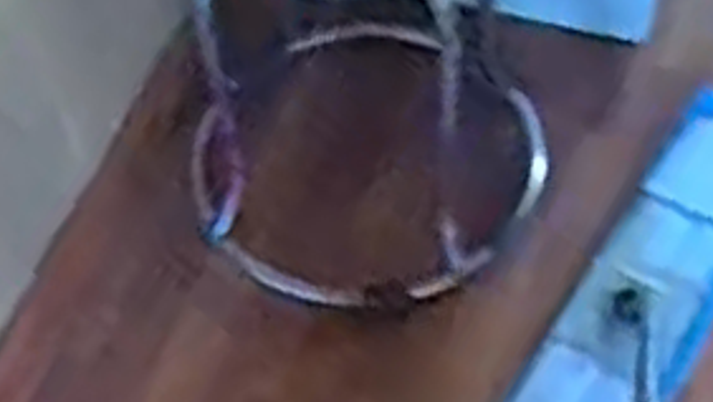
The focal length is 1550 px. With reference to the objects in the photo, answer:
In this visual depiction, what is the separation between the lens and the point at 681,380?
1.46 meters

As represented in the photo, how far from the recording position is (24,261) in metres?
1.49

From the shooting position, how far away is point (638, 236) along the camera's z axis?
1.57 meters

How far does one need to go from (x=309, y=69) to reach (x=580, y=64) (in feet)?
1.08

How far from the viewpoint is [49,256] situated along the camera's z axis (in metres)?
1.49

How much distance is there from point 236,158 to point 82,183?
6.11 inches

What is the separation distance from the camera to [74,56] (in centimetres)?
153.0

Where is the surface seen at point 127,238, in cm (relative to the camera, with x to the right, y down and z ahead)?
(-22.4, 3.7, 152.3)

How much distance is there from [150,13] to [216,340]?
0.35 metres

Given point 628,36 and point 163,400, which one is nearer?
point 163,400

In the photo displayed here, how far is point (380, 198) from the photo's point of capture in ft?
5.10

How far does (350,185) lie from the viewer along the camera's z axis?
1.55 meters

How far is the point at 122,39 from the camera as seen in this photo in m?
1.58

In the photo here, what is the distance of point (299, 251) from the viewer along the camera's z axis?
1.55m

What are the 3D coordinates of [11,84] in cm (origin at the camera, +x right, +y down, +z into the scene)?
(-32.3, -10.9, 145.8)

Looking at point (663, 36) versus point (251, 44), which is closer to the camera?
point (251, 44)

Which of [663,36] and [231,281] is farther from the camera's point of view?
[663,36]

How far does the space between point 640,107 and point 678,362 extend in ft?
1.08

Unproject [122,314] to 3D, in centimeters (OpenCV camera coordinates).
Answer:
(-22.7, 11.0, 150.9)

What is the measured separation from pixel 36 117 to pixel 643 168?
627mm

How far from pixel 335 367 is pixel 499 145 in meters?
0.29
